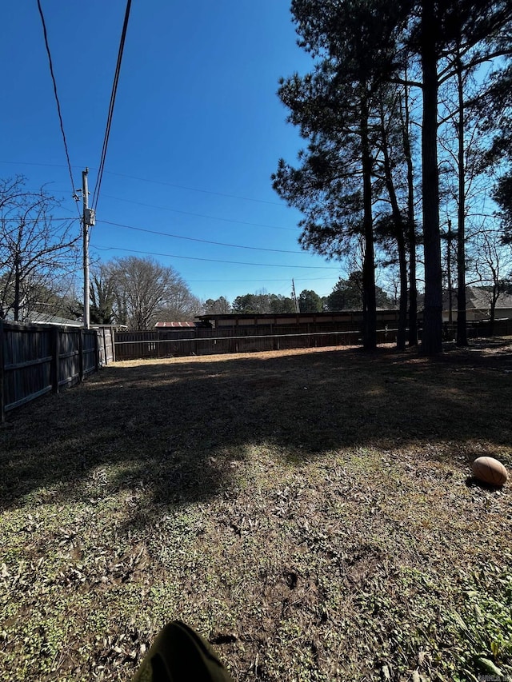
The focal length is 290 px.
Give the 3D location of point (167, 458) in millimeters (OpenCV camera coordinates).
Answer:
(-796, 1059, 2650)

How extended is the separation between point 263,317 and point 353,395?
46.2ft

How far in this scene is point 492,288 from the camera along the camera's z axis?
16531 millimetres

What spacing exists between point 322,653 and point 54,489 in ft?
6.72

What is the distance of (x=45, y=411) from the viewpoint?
13.7 feet

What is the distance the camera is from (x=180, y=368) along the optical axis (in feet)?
29.7

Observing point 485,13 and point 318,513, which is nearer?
point 318,513

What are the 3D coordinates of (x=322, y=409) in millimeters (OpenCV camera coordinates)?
(894, 921, 3939)

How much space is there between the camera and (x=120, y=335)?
14.3 meters

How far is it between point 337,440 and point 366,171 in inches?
394

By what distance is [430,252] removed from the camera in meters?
8.10

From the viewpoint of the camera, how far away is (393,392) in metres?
4.70

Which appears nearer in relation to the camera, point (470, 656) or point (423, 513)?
point (470, 656)

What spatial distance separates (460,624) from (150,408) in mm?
3859

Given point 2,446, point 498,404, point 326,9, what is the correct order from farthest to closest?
point 326,9, point 498,404, point 2,446

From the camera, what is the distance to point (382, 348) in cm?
1214

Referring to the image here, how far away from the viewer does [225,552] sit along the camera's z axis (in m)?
1.56

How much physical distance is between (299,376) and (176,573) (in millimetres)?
5342

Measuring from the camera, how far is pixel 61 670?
3.30ft

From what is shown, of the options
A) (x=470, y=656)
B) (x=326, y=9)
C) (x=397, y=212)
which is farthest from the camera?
(x=397, y=212)

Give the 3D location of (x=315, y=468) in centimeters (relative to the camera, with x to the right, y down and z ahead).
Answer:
(49, 105, 243)

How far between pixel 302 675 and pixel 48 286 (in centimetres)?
1017

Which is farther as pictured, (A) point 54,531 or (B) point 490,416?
(B) point 490,416
